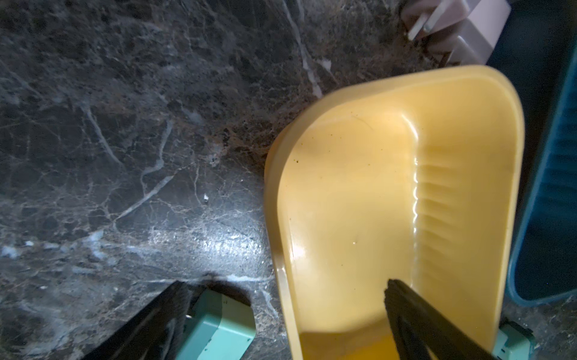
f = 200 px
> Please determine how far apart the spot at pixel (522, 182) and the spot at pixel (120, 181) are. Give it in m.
0.266 m
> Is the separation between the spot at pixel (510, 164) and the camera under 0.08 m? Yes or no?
No
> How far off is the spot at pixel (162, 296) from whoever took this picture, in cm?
8.2 cm
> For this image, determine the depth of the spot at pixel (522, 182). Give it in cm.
13.7 cm
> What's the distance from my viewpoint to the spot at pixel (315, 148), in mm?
157 mm
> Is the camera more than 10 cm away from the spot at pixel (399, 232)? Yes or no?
Yes
